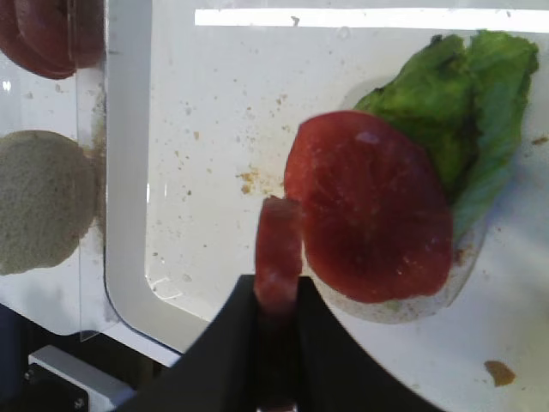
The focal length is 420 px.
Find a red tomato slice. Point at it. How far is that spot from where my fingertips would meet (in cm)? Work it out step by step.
Where the fingertips would meet: pixel (276, 309), depth: about 11.9 cm
Red tomato slice: pixel (366, 188), depth: about 15.8 cm
Forward = object depth - fingertip depth = 15.8 - 11.9 = 3.9 cm
Right of the fingertips: about 3.4 cm
Down from the fingertips: about -3.5 cm
Straight-line distance = sqrt(forward^2 + right^2 + down^2) = sqrt(3.9^2 + 3.4^2 + (-3.5)^2) = 6.2 cm
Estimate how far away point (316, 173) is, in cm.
16.9
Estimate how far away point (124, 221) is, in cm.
25.9
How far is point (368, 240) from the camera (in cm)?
16.4
